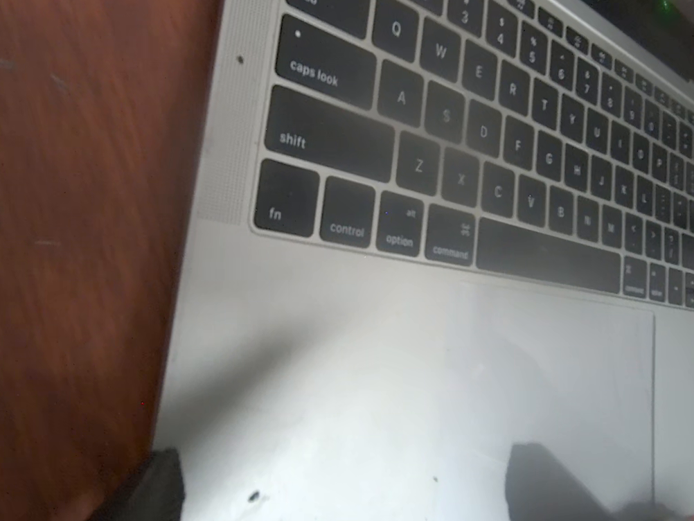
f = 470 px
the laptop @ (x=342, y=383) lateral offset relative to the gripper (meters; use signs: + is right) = -0.002
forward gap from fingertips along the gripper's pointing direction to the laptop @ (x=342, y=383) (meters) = 0.030
